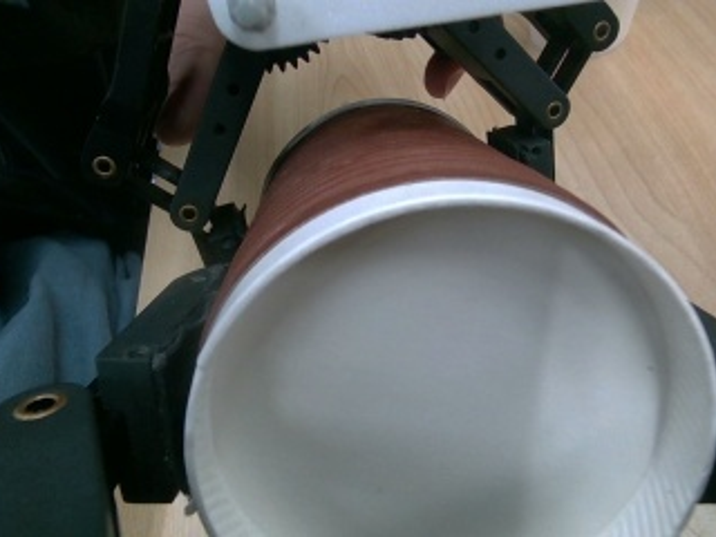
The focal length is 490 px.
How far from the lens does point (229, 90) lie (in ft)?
0.375

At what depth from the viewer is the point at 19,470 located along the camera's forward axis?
0.055m

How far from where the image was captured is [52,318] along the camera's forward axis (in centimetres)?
22.3

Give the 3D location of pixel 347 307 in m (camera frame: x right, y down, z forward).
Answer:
(-0.001, 0.005, 0.064)

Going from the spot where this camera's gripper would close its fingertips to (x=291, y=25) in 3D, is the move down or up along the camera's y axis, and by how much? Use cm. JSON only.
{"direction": "up", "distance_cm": 5.3}

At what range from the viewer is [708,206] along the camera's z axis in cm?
20.3

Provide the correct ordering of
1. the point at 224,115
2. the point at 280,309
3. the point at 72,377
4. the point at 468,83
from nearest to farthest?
the point at 280,309 → the point at 224,115 → the point at 72,377 → the point at 468,83

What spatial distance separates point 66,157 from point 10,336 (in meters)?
0.179

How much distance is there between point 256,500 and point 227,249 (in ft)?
0.252

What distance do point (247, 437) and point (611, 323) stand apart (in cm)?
5.3

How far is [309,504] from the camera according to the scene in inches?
2.88

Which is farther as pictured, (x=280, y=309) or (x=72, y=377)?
(x=72, y=377)

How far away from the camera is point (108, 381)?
67 mm

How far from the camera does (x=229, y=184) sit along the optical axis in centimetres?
28.6

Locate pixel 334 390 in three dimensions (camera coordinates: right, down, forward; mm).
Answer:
(-3, 17, 68)

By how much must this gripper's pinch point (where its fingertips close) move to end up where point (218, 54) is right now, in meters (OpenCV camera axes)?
(-0.046, -0.060, 0.009)

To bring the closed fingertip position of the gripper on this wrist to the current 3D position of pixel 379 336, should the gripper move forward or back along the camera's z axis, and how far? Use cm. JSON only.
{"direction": "back", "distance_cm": 4.7}

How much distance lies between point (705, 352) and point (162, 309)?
8.0 centimetres

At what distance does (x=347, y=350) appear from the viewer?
0.066 meters

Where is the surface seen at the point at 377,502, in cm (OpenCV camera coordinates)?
(0.3, 3.5, 7.3)

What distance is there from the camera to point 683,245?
197 millimetres

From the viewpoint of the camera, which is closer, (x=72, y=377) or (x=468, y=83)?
(x=72, y=377)

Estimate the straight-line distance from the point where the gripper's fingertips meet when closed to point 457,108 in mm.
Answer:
191

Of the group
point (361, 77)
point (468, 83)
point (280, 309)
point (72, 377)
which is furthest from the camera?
point (361, 77)

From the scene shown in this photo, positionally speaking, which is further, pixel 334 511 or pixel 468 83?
pixel 468 83
